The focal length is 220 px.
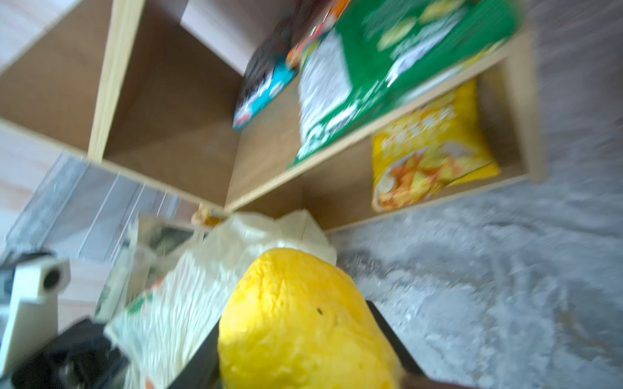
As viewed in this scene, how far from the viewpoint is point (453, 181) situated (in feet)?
0.725

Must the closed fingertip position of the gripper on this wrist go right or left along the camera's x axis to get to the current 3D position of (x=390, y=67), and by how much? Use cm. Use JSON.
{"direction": "right", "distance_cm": 5.4}

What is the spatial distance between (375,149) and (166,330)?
1.027 ft

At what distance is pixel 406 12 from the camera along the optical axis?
126 millimetres

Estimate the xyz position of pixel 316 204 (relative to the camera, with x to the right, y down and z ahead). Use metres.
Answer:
(0.036, 0.024, 0.396)

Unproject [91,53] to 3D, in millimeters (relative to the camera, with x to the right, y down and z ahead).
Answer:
(-235, -148, 249)

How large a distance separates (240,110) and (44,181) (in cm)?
69.6

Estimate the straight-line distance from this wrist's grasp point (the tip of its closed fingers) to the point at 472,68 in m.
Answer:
0.150

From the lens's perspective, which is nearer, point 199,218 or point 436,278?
point 436,278

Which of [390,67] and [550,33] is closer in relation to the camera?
[390,67]

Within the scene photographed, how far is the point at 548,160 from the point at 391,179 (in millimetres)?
140

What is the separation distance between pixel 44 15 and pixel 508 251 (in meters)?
0.855

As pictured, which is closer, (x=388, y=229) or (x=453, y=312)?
(x=453, y=312)

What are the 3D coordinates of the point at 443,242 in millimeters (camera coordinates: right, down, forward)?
(168, 55, 248)

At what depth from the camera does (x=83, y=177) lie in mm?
607

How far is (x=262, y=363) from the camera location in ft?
0.181

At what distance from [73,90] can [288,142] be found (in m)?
0.230

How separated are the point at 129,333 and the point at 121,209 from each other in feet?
1.926

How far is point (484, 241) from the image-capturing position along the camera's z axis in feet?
0.729

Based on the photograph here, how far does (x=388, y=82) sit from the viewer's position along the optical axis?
12.2 centimetres

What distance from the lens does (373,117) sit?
13.7 cm

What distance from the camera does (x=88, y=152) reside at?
21.6 cm

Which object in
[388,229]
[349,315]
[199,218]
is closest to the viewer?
[349,315]

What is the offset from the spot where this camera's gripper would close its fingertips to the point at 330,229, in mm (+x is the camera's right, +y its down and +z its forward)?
(55, 9, 259)

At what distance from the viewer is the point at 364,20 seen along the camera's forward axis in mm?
150

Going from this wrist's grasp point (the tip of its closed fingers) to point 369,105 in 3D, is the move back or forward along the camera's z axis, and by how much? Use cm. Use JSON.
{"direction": "forward", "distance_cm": 3.7}

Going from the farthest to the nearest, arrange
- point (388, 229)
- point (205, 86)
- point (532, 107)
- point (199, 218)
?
point (199, 218), point (205, 86), point (388, 229), point (532, 107)
